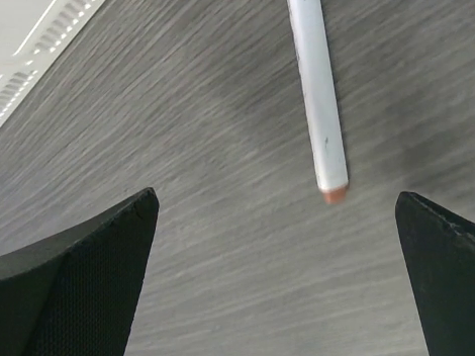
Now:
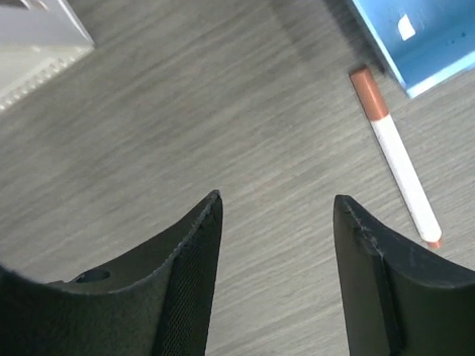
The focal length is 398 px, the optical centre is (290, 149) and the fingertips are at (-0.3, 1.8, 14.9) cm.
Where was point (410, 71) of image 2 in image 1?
out of view
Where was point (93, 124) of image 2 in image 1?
[142, 68]
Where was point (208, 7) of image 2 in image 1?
out of view
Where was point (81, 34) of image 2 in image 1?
out of view
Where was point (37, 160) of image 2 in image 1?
[94, 113]
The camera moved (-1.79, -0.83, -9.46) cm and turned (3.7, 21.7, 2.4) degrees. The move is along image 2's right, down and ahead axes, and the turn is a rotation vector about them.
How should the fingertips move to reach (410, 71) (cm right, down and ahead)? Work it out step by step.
Same point in image 1: out of view, so can't triangulate
Depth ≈ 18.8 cm
Right of the camera = (x - centre x) * depth / focal length = (410 - 290) * 18.8 / 398 = 5.7 cm
Down from the camera = (y - centre y) * depth / focal length = (71 - 149) * 18.8 / 398 = -3.7 cm
Offset = (right, down, depth) - fingertips = (5.7, -3.7, 18.8) - (-0.3, 1.8, 14.9) = (6.0, -5.5, 3.9) cm
Would the fingertips close on that exact spot? no
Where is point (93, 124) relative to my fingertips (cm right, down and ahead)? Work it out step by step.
Same point in image 1: (142, 68)
Lens distortion: small
Corrected for the turn = (142, 68) rotated by (-3.7, -21.7, -2.4) degrees = (-70, 89)
Parallax in x = -70 - 93 = -163 px
Pixels from centre = -70 - 290 = -360 px
Depth = (focal length * move right - pixels from centre * move ahead) / parallax = (398 * (-1.79) - (-360) * (-9.46)) / (-163) = (-712.42 - 3405.6) / (-163) = -4118.02 / (-163) = 25.3 cm
Right of the camera = (x - centre x) * depth / focal length = (93 - 290) * 25.3 / 398 = -12.5 cm
Down from the camera = (y - centre y) * depth / focal length = (124 - 149) * 25.3 / 398 = -1.6 cm
Offset = (right, down, depth) - fingertips = (-12.5, -1.6, 25.3) - (-0.3, 1.8, 14.9) = (-12.2, -3.4, 10.4) cm
Would the fingertips close on that exact spot? no
